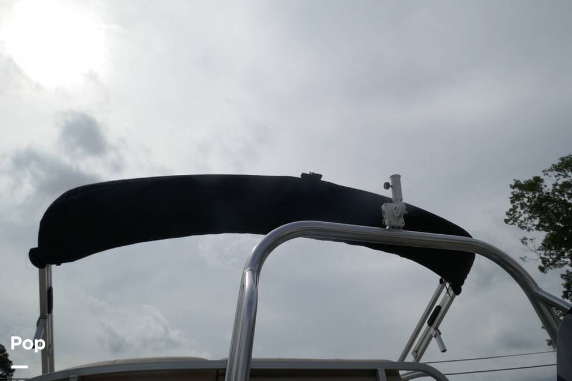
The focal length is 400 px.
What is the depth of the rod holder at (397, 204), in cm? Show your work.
Endpoints: (393, 174), (396, 229)
True size ≈ 17.3 cm
Size in pixels = √((396 − 393)² + (229 − 174)²) = 55 px
Depth = focal length × true size ÷ size in pixels = 400 × 17.3 ÷ 55 = 125.8 cm
